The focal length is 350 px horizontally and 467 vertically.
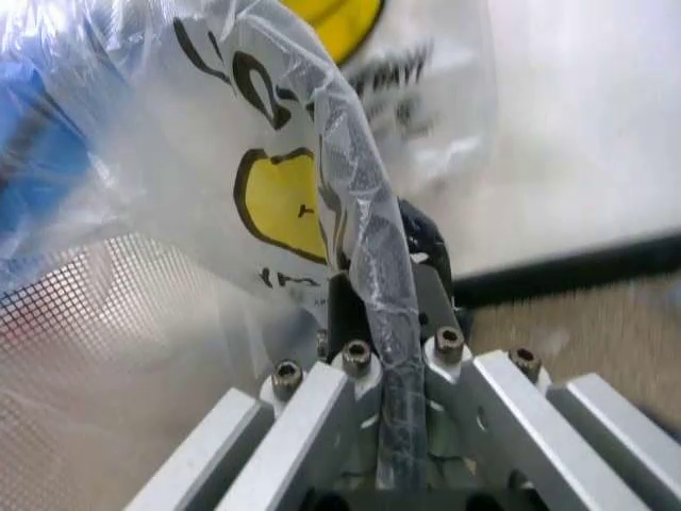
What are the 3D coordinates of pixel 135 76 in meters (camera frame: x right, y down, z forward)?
(-0.078, -0.052, 0.132)

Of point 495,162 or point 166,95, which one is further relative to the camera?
point 495,162

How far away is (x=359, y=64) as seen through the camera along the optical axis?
35.9 cm

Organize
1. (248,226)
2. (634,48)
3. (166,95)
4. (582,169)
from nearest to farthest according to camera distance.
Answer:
(166,95) → (248,226) → (634,48) → (582,169)

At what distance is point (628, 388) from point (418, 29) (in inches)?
14.32

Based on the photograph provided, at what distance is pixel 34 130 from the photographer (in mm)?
149

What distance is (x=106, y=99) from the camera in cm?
14.1

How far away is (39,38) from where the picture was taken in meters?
0.135

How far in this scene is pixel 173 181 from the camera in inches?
6.29

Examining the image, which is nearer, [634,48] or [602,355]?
[634,48]

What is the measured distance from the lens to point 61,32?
132 mm

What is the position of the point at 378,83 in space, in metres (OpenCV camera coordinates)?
(0.044, -0.138, 0.367)

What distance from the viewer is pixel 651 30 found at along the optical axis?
0.313m

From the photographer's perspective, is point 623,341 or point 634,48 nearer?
point 634,48

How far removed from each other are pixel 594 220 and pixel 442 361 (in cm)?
43.3

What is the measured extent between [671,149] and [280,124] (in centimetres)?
44.3

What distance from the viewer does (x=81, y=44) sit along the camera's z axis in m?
0.132

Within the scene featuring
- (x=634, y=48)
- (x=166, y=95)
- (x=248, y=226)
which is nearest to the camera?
(x=166, y=95)

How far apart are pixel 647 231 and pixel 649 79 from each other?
0.147 m

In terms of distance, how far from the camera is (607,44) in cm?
32.4

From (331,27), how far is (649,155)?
0.353 meters

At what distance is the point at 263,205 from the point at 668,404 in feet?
1.439

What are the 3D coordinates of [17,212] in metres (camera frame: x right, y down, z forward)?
(-0.148, -0.015, 0.157)
